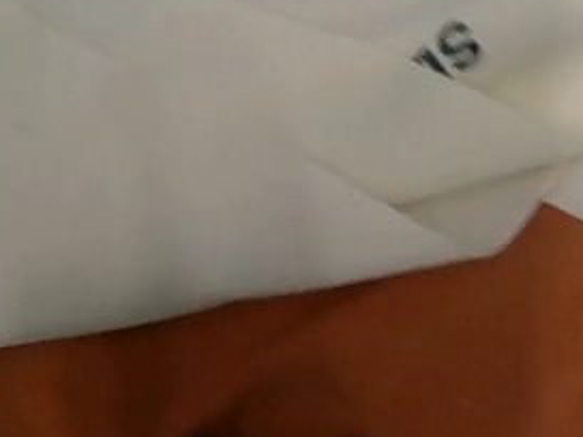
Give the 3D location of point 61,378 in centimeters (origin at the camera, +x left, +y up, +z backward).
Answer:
(3.8, -2.6, -13.7)

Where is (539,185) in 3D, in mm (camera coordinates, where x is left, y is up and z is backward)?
(-42, 6, -142)

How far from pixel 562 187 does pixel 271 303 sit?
5.4 cm

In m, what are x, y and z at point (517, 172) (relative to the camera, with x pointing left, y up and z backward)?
(-0.038, 0.008, -0.140)

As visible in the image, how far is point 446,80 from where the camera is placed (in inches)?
5.41

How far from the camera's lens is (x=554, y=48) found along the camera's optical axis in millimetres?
139

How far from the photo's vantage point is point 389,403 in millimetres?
141

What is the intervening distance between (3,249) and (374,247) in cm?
5.9

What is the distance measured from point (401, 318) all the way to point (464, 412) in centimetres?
2.0

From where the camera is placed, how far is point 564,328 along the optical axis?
143 mm

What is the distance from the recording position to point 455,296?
0.142 m

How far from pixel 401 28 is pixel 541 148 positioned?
30 mm

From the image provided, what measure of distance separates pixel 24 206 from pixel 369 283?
0.057 meters

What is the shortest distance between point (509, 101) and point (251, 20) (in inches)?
1.72

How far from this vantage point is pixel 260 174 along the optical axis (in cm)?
13.5

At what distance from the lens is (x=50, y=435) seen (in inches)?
5.37

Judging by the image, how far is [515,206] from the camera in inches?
5.60

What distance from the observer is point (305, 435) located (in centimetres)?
14.1
